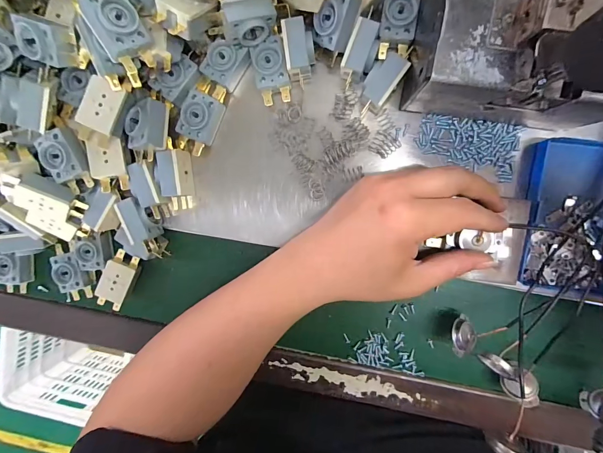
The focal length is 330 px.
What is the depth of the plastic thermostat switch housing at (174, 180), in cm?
27.0
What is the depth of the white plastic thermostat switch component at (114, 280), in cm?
31.0
